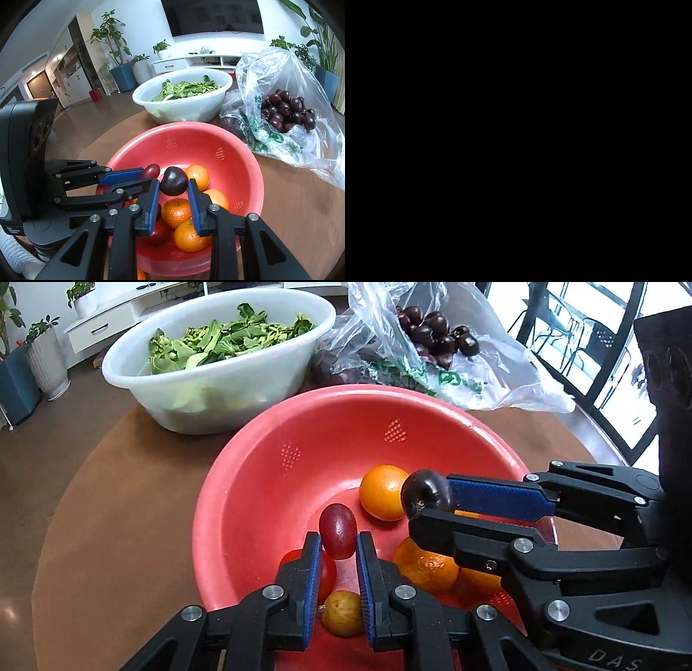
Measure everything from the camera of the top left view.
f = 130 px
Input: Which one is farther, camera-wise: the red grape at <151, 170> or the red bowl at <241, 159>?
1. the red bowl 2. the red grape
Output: 2
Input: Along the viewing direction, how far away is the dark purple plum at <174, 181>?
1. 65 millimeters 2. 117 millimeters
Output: 2
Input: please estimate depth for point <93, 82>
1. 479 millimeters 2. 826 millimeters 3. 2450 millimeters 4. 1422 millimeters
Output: 3
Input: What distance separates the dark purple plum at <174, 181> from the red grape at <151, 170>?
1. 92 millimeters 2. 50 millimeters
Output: 2
